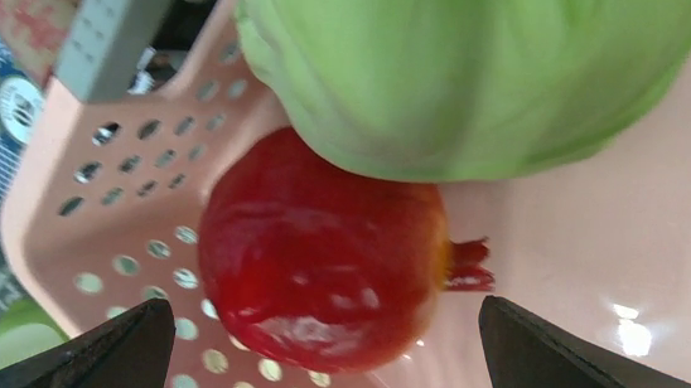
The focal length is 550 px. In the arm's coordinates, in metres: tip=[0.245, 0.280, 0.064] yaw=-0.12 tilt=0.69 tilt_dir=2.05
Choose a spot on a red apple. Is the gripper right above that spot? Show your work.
Red apple: at (319, 265)
Spot straight below the gripper: (326, 312)
Gap right in the picture ≈ 0.004 m
Gap up in the picture ≈ 0.018 m
Picture right, in the arm's axes = (cos(yaw), sin(yaw)) = (cos(-0.12), sin(-0.12)) = (0.993, -0.120)
Picture up, in the arm's axes = (-sin(yaw), cos(yaw)) = (0.120, 0.993)
Move = gap right * picture right + gap up * picture up = 0.004 * (0.993, -0.120) + 0.018 * (0.120, 0.993) = (0.006, 0.017) m
Target = tip + move = (0.245, 0.280) + (0.006, 0.017) = (0.251, 0.297) m
Length of the move = sqrt(0.006^2 + 0.017^2) = 0.018 m
Lined up (within 0.02 m)? 0.018 < 0.02, so yes
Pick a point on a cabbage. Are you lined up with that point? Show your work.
Cabbage: at (470, 51)
Spot straight below the gripper: (326, 312)
Gap right in the picture ≈ 0.041 m
Gap up in the picture ≈ 0.066 m
Picture right, in the arm's axes = (cos(yaw), sin(yaw)) = (cos(-0.12), sin(-0.12)) = (0.993, -0.120)
Picture up, in the arm's axes = (-sin(yaw), cos(yaw)) = (0.120, 0.993)
Move = gap right * picture right + gap up * picture up = 0.041 * (0.993, -0.120) + 0.066 * (0.120, 0.993) = (0.049, 0.061) m
Target = tip + move = (0.245, 0.280) + (0.049, 0.061) = (0.294, 0.341) m
Length of the move = sqrt(0.049^2 + 0.061^2) = 0.078 m
Lined up (within 0.02 m)? 0.078 >= 0.02, so no
